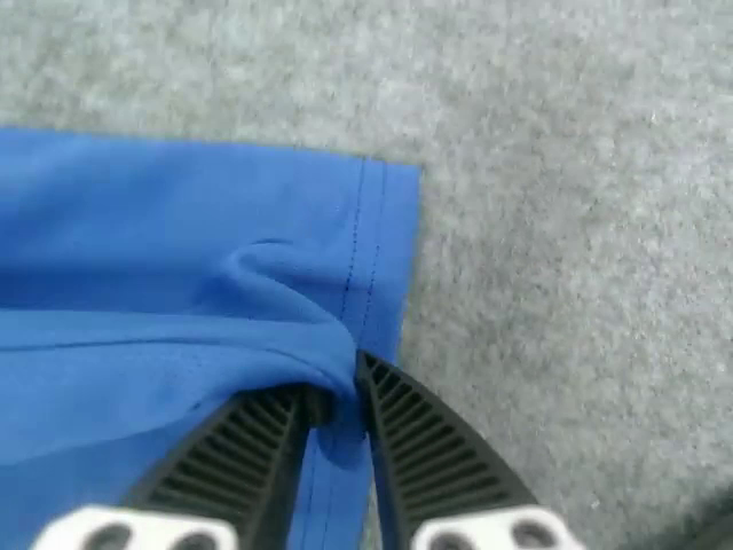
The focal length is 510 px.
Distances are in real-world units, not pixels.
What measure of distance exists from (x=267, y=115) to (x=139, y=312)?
0.251 feet

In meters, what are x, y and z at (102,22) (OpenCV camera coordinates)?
(-0.090, -0.083, 0.168)

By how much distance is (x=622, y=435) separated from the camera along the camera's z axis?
18.5 centimetres

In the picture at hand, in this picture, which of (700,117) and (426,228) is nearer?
(426,228)

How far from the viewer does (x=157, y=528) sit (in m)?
0.07

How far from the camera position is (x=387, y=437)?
9.8cm

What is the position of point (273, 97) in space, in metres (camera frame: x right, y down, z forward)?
(-0.036, -0.060, 0.176)

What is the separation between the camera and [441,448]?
0.308 feet

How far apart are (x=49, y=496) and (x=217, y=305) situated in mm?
66

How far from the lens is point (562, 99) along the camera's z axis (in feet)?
0.65

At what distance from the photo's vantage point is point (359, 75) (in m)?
0.18

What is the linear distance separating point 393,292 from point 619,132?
11.5 cm

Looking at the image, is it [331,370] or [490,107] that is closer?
[331,370]

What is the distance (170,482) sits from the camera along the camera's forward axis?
0.272 ft

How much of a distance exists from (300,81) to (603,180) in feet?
0.39

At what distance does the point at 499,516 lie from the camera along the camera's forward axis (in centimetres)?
7.5

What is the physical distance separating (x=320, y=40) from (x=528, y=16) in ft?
0.27

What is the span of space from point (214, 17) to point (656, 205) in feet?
0.58

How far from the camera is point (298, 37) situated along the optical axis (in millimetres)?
180

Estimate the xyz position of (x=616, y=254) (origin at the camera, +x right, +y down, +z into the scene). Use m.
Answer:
(0.090, -0.008, 0.194)

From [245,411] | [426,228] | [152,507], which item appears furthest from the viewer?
[426,228]

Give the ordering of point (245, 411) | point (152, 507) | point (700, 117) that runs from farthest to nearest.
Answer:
point (700, 117)
point (245, 411)
point (152, 507)

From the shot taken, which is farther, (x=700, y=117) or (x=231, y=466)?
(x=700, y=117)
